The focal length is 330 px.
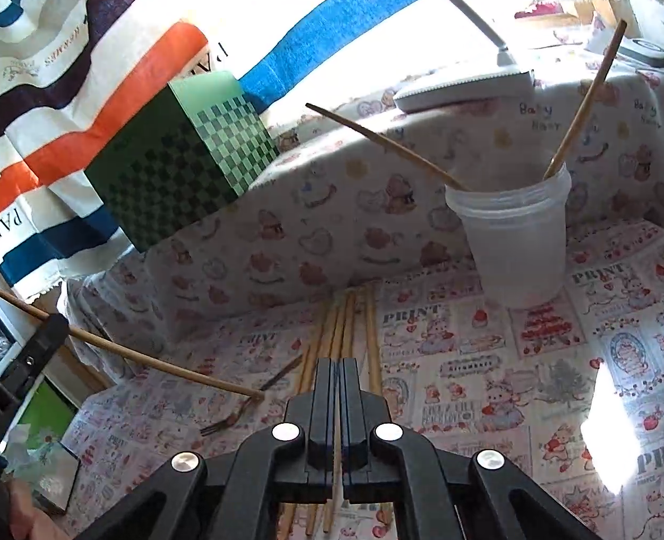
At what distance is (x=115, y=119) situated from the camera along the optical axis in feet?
1.087

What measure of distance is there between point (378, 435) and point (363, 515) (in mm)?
125

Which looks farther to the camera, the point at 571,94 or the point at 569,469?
the point at 571,94

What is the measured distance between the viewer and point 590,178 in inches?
8.91

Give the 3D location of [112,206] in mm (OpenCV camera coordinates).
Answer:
(-260, -77, 318)

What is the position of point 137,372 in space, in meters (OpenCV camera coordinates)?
(-0.371, 0.190, 0.517)

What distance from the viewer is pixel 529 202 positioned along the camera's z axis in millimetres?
170

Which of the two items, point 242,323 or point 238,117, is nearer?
point 238,117

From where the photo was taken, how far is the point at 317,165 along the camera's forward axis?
0.283m

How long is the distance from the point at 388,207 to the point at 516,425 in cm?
21.2

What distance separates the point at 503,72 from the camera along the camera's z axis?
0.636 ft

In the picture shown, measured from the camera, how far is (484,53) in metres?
0.283

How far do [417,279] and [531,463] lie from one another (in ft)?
0.686

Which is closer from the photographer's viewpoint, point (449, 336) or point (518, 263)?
point (518, 263)

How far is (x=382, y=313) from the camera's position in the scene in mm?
302

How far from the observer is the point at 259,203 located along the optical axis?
0.315 meters

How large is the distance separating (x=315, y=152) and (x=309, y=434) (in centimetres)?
27.6

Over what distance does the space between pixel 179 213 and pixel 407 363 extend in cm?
26.5

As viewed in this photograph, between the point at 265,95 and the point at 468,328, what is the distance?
1.172 ft

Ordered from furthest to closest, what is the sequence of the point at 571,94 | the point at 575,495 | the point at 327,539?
the point at 571,94 > the point at 327,539 > the point at 575,495

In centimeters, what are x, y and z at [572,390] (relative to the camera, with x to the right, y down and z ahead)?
(14.9, 7.3, 15.1)

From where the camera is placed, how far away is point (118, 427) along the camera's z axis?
334 mm

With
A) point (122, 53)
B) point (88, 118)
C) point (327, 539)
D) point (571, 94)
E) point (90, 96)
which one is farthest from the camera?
point (88, 118)
